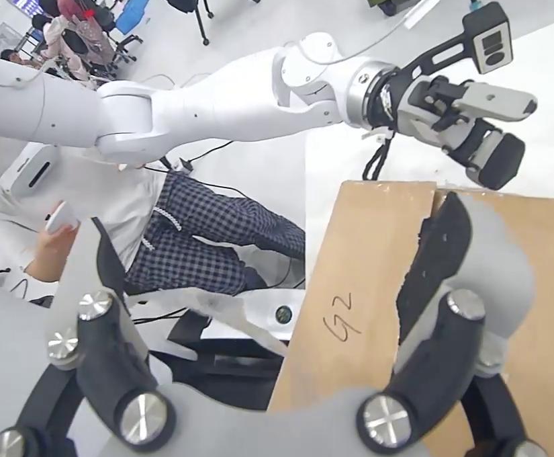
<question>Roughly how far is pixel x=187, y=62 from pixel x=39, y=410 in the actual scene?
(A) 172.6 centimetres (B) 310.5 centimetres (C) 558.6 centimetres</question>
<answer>(B) 310.5 centimetres</answer>
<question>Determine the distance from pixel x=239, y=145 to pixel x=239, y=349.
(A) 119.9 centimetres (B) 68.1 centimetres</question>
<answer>(A) 119.9 centimetres</answer>
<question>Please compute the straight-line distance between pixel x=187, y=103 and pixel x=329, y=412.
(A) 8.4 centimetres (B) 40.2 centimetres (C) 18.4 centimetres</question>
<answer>(B) 40.2 centimetres</answer>
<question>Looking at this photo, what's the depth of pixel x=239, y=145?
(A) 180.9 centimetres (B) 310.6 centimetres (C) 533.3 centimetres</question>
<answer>(A) 180.9 centimetres</answer>
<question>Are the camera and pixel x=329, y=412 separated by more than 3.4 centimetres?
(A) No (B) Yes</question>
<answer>(B) Yes</answer>
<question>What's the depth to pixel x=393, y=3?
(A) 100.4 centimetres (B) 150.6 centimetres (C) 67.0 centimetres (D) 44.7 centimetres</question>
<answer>(B) 150.6 centimetres</answer>
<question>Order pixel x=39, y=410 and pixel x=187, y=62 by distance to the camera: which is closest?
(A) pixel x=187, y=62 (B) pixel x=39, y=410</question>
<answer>(B) pixel x=39, y=410</answer>
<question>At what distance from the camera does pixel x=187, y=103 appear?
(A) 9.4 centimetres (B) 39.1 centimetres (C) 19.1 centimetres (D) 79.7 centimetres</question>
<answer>(B) 39.1 centimetres</answer>
